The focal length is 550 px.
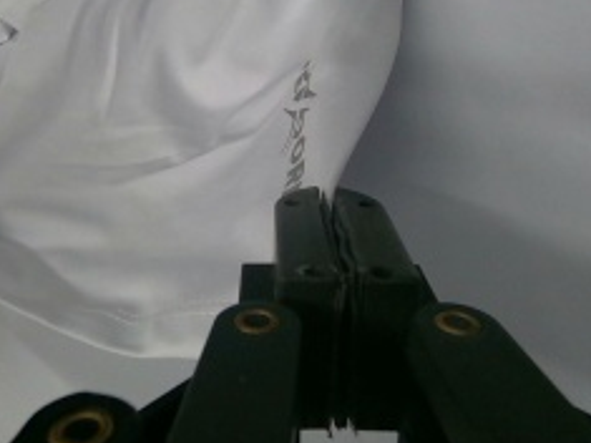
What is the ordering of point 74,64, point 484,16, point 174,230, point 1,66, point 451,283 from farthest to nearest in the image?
point 1,66 > point 74,64 > point 174,230 > point 484,16 > point 451,283

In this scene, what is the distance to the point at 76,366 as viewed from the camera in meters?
0.20

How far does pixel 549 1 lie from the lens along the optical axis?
0.542 ft

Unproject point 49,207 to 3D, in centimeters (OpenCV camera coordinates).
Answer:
(-10.5, -0.6, 22.7)

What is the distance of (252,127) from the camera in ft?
0.65

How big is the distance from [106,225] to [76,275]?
0.073 ft

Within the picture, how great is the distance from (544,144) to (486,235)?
30mm

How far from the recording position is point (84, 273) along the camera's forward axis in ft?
0.68

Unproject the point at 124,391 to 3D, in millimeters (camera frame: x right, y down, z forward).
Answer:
(-57, 57, 183)

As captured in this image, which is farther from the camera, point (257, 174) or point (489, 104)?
point (257, 174)

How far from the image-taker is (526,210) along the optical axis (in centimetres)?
14.6

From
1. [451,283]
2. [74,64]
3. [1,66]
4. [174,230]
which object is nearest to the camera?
[451,283]

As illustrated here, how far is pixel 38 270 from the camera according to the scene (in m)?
0.21

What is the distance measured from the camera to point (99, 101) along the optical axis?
24.0 cm

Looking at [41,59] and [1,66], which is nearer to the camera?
[41,59]

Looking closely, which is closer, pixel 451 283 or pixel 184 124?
pixel 451 283

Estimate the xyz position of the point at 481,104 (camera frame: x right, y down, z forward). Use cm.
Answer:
(5.5, -3.5, 16.3)

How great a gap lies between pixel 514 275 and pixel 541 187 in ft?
0.08

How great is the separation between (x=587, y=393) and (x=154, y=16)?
0.724 feet

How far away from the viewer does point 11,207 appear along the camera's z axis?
0.23m

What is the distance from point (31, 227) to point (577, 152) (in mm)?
203

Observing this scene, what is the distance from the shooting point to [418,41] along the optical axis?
181 millimetres

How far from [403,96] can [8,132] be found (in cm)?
18.7
